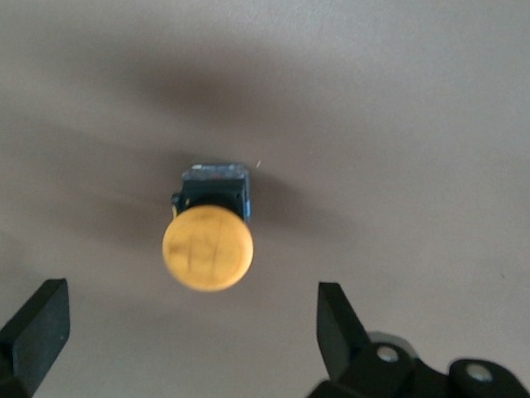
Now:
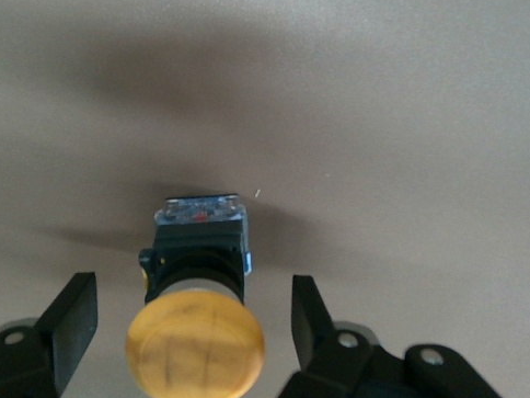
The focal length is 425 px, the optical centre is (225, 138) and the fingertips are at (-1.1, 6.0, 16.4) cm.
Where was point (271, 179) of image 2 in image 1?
[269, 155]
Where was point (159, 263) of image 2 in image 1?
[185, 202]
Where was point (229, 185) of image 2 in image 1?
[237, 158]
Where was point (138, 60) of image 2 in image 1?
[175, 64]
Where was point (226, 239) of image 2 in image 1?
[232, 189]
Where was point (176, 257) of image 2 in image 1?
[197, 197]
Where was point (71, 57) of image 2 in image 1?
[126, 61]
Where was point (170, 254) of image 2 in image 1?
[193, 196]
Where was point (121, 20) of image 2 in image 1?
[164, 35]
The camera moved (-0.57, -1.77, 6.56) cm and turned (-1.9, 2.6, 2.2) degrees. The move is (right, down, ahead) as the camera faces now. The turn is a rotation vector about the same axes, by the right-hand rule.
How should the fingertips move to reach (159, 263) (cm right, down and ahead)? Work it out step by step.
In image 1: (185, 202)
Lens distortion: small
Corrected for the turn = (185, 202) rotated by (1.9, -2.6, -2.2) degrees = (168, 190)
Disparity in y = 190 - 263 = -73 px
Pixels from centre = 190 - 138 = 52 px
Depth = (focal length · move down - pixels from centre · move ahead) / disparity = (425 · (-1.77) - 52 · 6.56) / (-73) = (-752.25 - 341.12) / (-73) = -1093.37 / (-73) = 15.0 cm
Right of the camera = (x - centre x) · depth / focal length = (159 - 225) · 15.0 / 425 = -2.3 cm
Down from the camera = (y - centre y) · depth / focal length = (263 - 138) · 15.0 / 425 = 4.4 cm
From the fingertips = (right, down, depth) - fingertips = (-2.3, 4.4, 15.0) - (-1.1, 6.0, 16.4) = (-1.2, -1.6, -1.4) cm
Would closing now pinch that exact spot? maybe
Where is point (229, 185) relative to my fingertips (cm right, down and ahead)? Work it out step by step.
In image 1: (237, 158)
Lens distortion: small
Corrected for the turn = (237, 158) rotated by (1.9, -2.6, -2.2) degrees = (218, 144)
Disparity in y = 144 - 185 = -41 px
Pixels from centre = 144 - 138 = 6 px
Depth = (focal length · move down - pixels from centre · move ahead) / disparity = (425 · (-1.77) - 6 · 6.56) / (-41) = (-752.25 - 39.36) / (-41) = -791.61 / (-41) = 19.3 cm
Right of the camera = (x - centre x) · depth / focal length = (229 - 225) · 19.3 / 425 = 0.2 cm
Down from the camera = (y - centre y) · depth / focal length = (185 - 138) · 19.3 / 425 = 2.1 cm
From the fingertips = (right, down, depth) - fingertips = (0.2, 2.1, 19.3) - (-1.1, 6.0, 16.4) = (1.3, -3.9, 2.9) cm
Would closing now pinch that exact spot? no
